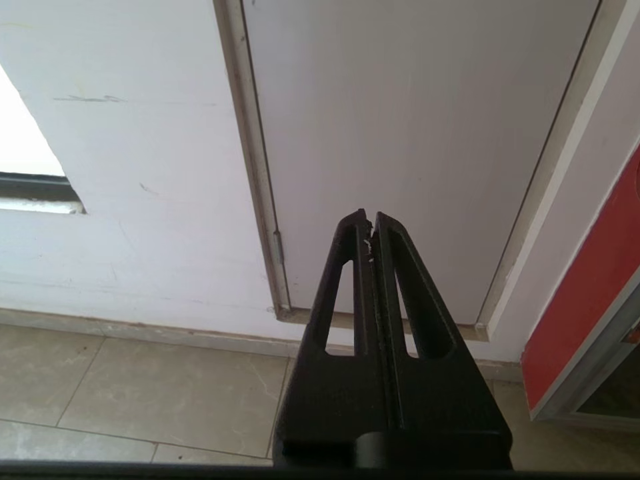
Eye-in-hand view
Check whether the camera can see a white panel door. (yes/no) Yes
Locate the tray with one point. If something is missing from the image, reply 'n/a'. n/a
